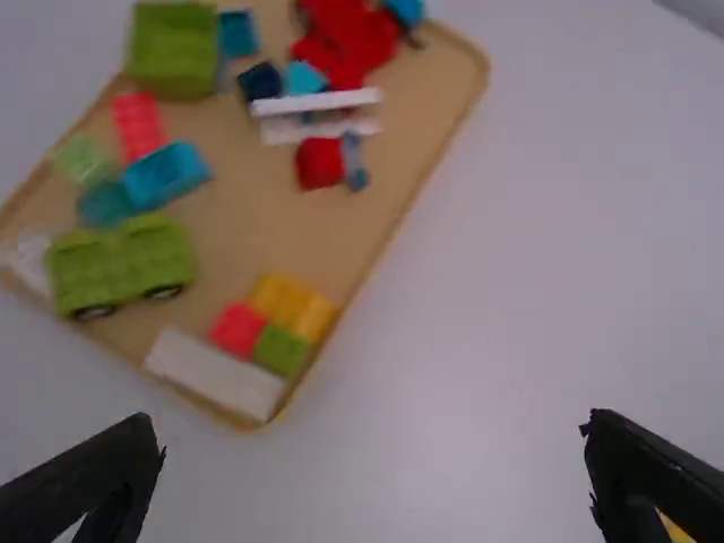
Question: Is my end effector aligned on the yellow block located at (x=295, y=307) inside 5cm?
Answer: no

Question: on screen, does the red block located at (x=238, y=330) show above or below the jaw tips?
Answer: above

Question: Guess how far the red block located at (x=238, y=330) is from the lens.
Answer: about 31.4cm

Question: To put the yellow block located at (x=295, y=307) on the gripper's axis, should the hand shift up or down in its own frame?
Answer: down

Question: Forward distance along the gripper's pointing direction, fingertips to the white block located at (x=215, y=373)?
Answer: about 18.3cm

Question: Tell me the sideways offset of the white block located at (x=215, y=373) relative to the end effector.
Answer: left: 11.3cm

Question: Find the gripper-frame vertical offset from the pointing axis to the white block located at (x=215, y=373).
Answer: down: 13.0cm

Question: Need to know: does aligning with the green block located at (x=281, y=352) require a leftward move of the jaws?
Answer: yes

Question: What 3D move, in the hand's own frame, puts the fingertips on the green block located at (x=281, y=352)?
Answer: left: 6.5cm, then down: 11.4cm, then forward: 18.8cm

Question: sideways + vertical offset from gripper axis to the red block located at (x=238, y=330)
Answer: left: 9.5cm, then down: 10.1cm

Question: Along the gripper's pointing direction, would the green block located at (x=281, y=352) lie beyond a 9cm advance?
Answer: yes

